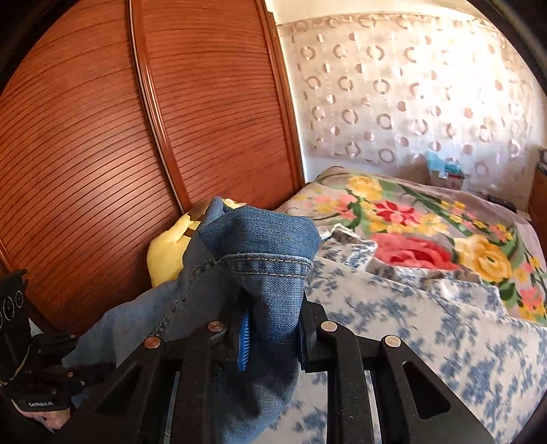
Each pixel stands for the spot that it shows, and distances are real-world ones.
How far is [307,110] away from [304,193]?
128.1 centimetres

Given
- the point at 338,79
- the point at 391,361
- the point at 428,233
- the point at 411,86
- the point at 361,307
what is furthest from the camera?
the point at 338,79

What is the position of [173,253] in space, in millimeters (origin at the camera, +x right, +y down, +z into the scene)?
(-274, 56, 550)

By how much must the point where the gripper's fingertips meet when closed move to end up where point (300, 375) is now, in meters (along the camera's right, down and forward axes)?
(0.032, 0.122, 0.069)

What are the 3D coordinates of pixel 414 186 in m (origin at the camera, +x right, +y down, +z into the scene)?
(0.806, -0.266, 0.978)

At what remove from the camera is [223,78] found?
2.229 feet

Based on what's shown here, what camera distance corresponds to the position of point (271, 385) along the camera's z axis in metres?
0.09

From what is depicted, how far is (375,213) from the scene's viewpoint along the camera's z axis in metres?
0.88

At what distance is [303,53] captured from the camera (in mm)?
1439

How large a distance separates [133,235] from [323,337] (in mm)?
716

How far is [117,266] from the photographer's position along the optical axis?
1.873ft

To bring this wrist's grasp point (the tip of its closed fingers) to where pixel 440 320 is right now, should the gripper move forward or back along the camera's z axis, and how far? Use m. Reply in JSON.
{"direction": "forward", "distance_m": 0.067}

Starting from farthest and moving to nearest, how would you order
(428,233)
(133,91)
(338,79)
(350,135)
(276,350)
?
(350,135) > (338,79) > (428,233) > (133,91) > (276,350)

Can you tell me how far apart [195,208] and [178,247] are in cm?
15.0

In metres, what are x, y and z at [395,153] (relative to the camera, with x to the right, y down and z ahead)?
(1.106, -0.718, 1.556)

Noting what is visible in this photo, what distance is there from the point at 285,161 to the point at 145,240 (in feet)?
2.71

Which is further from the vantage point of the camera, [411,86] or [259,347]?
[411,86]

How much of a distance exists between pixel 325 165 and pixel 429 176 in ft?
3.53

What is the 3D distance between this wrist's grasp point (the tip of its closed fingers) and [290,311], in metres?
0.04

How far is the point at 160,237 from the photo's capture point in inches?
22.77

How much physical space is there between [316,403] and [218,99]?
927 mm

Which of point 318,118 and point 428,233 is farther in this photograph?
point 318,118

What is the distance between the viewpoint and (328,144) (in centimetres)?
192.8

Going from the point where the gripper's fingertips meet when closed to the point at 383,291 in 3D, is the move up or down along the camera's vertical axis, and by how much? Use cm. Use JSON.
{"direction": "down", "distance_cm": 4.5}

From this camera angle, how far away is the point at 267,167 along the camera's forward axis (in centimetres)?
102.2

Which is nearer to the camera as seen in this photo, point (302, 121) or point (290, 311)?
point (290, 311)

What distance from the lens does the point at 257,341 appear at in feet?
0.30
